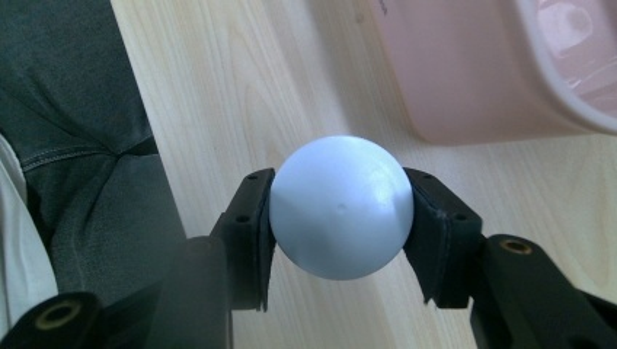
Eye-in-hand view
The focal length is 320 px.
> Give your best guess for how wide the ball at (341,194) is. [cm] Digits only.
4.0
> How far from the camera would you say the ball at (341,194) is, in cm? Digits only.
8.4
